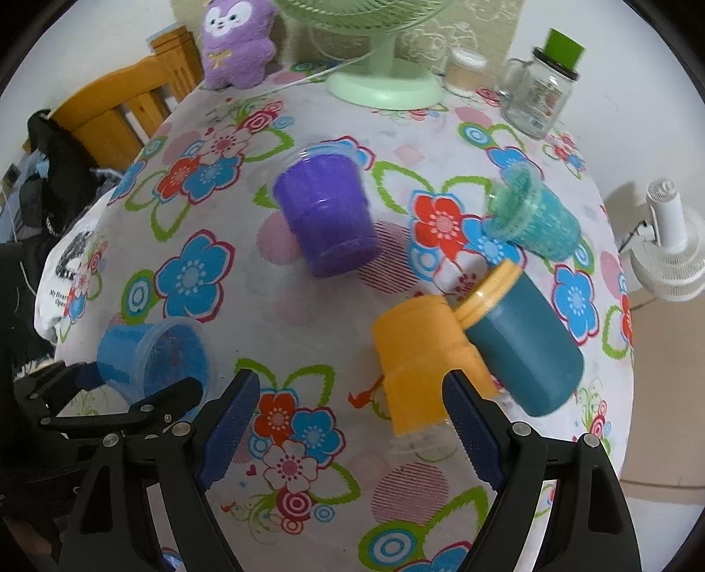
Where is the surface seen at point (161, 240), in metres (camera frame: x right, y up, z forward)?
(-0.195, 0.062, 0.226)

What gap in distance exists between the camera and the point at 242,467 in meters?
0.166

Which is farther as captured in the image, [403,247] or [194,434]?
[403,247]

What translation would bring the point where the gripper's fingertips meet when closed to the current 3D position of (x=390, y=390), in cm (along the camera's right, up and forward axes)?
(2.2, -1.6, 2.1)

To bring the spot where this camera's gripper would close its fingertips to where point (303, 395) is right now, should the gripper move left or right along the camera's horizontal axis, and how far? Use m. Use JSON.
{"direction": "left", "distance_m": 0.035}

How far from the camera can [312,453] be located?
0.172 metres

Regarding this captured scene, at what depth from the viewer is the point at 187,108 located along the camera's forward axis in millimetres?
308

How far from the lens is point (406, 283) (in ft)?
0.693

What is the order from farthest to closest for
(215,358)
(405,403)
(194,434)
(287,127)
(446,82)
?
(446,82)
(287,127)
(215,358)
(405,403)
(194,434)

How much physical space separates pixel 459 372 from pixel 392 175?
20.8 cm

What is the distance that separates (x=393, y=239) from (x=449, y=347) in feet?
0.377

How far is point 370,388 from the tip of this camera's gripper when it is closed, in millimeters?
64

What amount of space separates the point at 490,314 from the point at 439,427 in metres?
0.075

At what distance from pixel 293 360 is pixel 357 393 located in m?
0.052

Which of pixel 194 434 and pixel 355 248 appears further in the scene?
pixel 355 248

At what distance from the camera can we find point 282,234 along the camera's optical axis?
0.225m

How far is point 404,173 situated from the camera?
247 mm

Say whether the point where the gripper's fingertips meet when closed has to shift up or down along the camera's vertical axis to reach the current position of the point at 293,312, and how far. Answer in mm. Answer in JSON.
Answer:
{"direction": "up", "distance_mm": 28}

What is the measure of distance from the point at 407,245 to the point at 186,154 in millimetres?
302

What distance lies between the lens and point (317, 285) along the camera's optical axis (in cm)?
21.1

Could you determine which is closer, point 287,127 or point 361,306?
point 361,306

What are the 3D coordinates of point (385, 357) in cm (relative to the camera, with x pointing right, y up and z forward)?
(2.1, -3.4, 15.9)

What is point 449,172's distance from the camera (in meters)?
0.250

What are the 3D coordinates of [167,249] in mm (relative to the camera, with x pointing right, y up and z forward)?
(-183, 52, 223)

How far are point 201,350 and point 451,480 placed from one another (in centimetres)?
20.6

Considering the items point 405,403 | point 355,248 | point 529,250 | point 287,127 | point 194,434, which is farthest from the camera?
point 287,127

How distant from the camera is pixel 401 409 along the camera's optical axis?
0.139 meters
